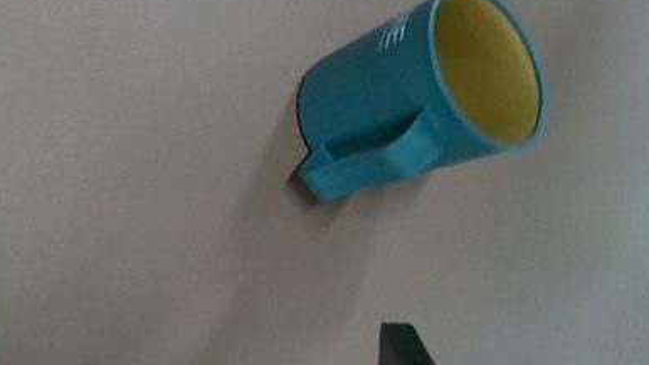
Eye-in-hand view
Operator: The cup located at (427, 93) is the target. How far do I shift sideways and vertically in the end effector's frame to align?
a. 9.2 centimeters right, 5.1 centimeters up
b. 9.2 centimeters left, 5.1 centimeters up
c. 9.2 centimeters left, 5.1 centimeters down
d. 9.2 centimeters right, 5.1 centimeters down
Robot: a
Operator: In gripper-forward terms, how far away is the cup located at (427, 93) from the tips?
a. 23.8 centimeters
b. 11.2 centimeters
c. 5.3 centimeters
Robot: b
